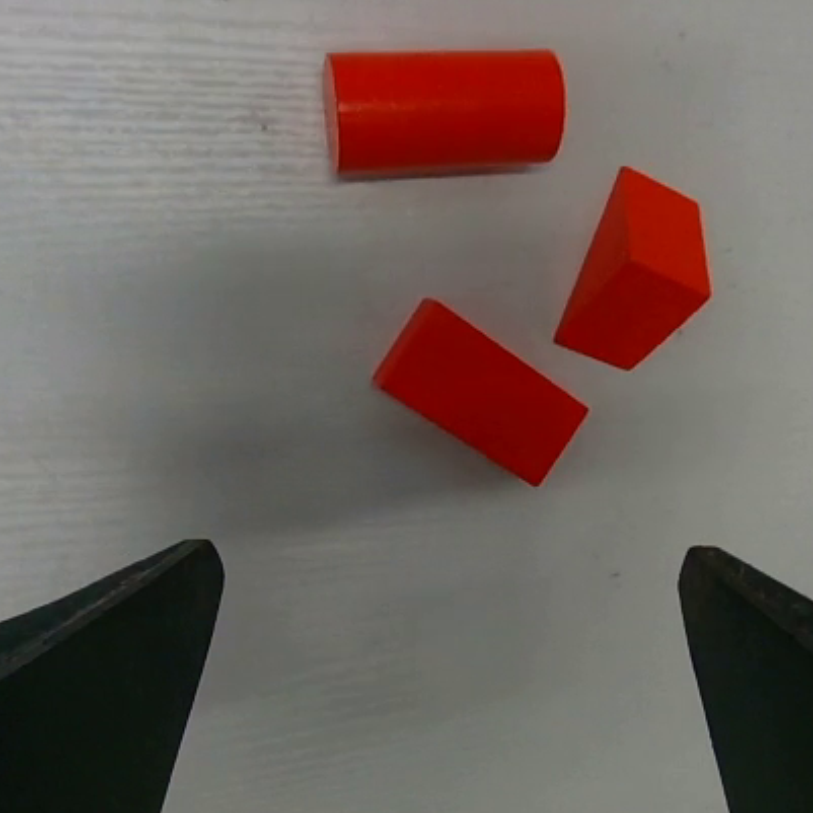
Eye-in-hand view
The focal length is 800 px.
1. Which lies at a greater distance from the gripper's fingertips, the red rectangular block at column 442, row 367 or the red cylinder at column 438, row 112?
red cylinder
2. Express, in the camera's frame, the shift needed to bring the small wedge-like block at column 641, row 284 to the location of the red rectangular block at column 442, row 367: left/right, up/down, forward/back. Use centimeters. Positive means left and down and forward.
4.8, 2.0, 0.2
